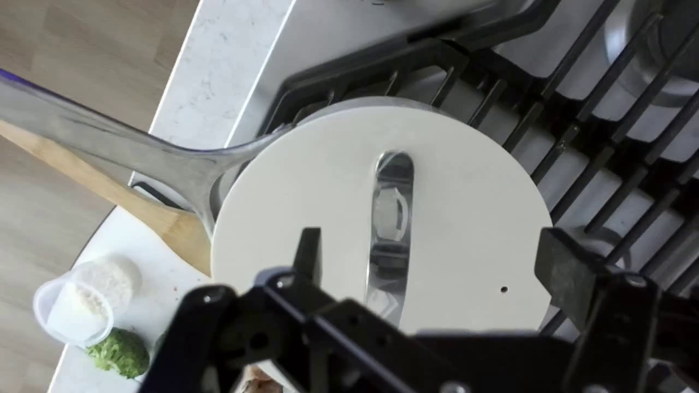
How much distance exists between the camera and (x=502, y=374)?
3.28 inches

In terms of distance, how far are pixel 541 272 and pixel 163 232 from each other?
34.9cm

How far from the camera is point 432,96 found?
0.327 meters

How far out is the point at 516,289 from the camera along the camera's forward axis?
236 mm

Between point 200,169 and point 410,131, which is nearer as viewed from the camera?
point 410,131

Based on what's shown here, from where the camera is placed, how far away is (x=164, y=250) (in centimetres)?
40.5

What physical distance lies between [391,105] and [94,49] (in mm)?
1411

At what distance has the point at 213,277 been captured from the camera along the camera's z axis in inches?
9.41

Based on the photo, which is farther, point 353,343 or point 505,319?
point 505,319

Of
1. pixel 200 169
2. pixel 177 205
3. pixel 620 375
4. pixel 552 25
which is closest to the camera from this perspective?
pixel 620 375

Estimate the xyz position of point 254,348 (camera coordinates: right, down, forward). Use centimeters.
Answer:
(-2.8, 4.3, 11.4)

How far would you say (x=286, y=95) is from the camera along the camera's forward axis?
0.317 m

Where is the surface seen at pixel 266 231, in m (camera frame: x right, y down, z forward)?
(-0.049, 0.019, 0.229)

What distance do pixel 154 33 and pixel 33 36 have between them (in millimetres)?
390

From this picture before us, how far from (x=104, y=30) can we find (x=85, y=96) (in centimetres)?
22.5

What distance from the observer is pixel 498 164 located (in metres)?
0.211

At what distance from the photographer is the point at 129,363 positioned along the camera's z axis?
1.351 feet
